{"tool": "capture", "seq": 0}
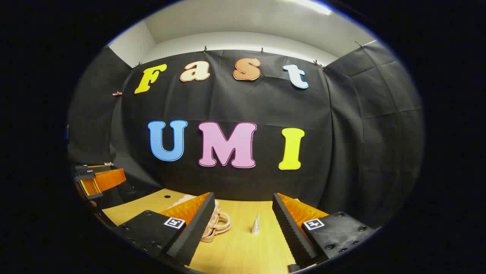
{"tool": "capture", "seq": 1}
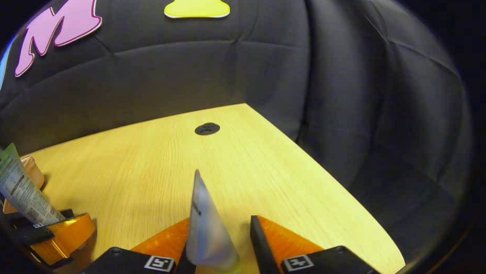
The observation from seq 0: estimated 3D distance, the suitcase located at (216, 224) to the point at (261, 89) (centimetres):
95.1
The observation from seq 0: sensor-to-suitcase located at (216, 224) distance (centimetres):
45.7
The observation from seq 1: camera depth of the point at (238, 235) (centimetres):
13.5
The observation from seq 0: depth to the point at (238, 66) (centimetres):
76.2
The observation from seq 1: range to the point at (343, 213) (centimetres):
14.6
